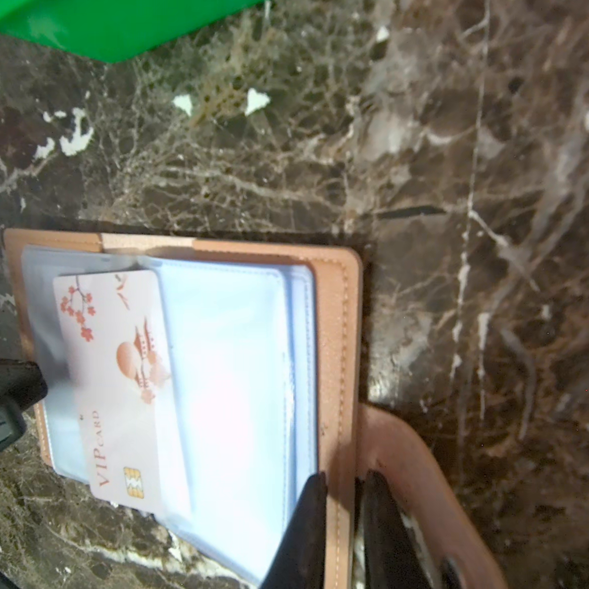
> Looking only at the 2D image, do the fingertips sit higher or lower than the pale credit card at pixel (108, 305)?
In the 2D image, the fingertips appear lower than the pale credit card at pixel (108, 305).
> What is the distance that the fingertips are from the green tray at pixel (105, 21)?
Straight-line range from the fingertips to the green tray at pixel (105, 21): 132 mm.
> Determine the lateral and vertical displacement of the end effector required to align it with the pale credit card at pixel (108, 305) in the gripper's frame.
To center the pale credit card at pixel (108, 305) on the tool axis, the gripper moves 82 mm to the left and 31 mm up.
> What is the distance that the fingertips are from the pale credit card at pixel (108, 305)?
Straight-line range from the fingertips to the pale credit card at pixel (108, 305): 99 mm.
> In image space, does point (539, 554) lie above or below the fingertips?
Point (539, 554) appears below the fingertips in the shot.
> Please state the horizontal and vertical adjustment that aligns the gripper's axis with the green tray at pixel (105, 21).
The sideways and vertical offset from the gripper's axis to the green tray at pixel (105, 21) is 60 mm to the left and 108 mm up.
